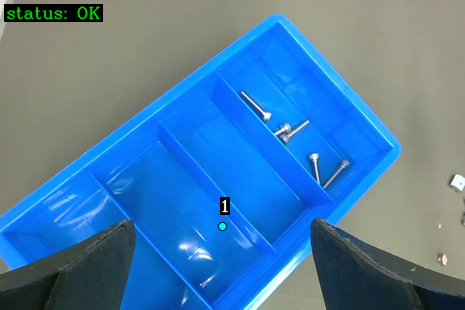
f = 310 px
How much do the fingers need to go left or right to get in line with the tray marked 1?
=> right by 0.1cm
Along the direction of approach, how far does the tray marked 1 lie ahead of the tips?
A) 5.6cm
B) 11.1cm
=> B
